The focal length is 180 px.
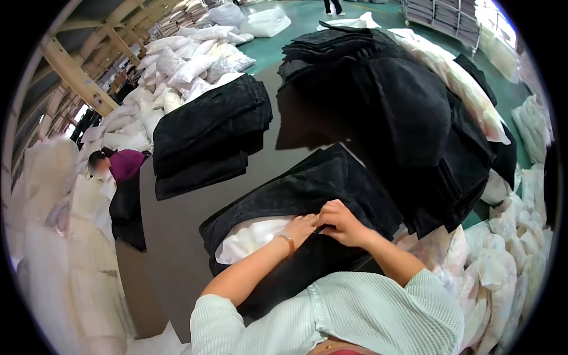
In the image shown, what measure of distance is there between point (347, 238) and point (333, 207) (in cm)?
7.3

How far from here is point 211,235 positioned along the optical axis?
1.653 feet

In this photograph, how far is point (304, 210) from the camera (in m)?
0.459

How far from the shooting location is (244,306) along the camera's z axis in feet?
1.490

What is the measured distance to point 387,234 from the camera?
1.465 ft

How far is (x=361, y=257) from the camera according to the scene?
460 mm

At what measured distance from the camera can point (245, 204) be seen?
0.497 m

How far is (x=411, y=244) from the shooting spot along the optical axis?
87.0cm

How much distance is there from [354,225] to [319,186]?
157mm

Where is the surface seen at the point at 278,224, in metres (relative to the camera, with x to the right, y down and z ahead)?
(-0.008, 0.098, 0.458)

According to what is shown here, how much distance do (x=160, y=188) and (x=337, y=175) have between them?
85.8 centimetres

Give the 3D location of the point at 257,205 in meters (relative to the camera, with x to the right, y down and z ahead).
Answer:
(-0.062, 0.052, 0.473)

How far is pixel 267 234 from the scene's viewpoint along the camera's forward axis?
1.467ft

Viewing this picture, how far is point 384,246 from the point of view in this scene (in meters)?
0.320

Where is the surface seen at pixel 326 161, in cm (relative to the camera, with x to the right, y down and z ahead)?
(13.3, -7.2, 53.3)
